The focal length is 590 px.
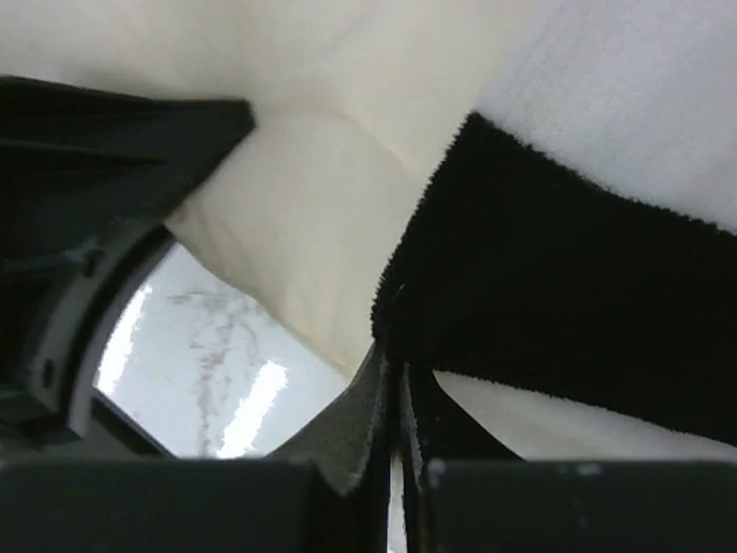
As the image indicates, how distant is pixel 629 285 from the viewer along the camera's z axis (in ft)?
0.565

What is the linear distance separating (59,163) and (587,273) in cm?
16.7

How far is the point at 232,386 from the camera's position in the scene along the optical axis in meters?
0.340

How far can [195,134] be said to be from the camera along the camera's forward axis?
0.211m

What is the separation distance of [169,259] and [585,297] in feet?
0.777

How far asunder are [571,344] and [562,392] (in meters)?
0.018

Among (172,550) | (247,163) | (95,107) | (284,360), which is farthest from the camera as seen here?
(284,360)

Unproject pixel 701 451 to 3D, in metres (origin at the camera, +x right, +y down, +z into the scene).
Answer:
(0.106, 0.056, 0.181)

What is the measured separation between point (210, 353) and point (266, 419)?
4.9cm

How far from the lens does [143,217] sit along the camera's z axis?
0.637ft

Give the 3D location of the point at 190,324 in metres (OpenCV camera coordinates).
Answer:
(-0.100, 0.027, 0.341)

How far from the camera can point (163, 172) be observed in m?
0.200

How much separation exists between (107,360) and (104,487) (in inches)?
14.73

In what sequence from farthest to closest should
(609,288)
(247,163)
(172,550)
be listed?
(247,163)
(609,288)
(172,550)

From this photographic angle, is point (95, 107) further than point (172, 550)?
Yes

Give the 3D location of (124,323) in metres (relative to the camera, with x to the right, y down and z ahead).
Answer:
(-0.146, 0.028, 0.361)

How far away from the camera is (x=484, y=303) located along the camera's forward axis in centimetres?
18.6

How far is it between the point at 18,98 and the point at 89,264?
0.196 feet

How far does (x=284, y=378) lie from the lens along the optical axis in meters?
0.323

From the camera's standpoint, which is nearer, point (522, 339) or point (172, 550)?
point (172, 550)

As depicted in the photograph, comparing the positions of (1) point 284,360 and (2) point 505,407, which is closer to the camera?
(2) point 505,407

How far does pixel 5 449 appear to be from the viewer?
18.4cm

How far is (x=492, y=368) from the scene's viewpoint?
19.0 cm
